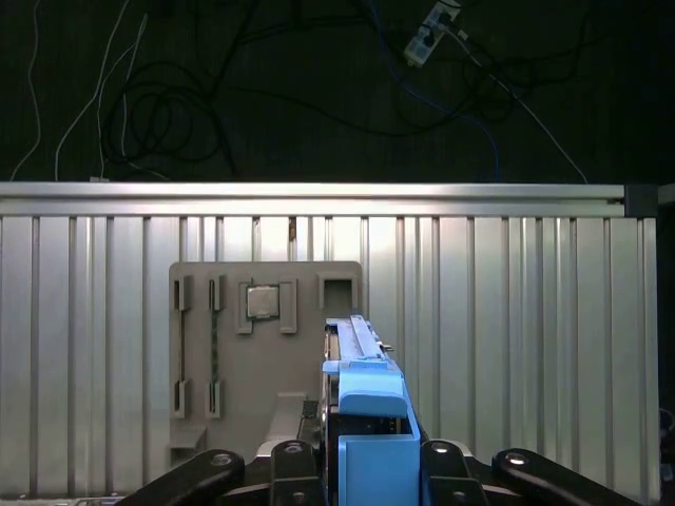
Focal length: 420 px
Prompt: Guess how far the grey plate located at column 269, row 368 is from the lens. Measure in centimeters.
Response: About 44.9 cm

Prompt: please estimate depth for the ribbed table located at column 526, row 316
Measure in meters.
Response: About 0.472 m

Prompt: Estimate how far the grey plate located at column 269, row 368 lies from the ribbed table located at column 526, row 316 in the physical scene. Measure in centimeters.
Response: About 29.4 cm

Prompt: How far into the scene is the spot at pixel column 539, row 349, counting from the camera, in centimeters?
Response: About 47.2 cm

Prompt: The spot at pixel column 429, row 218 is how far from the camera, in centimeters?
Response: About 47.1 cm

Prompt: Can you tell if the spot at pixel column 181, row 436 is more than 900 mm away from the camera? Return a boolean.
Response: False

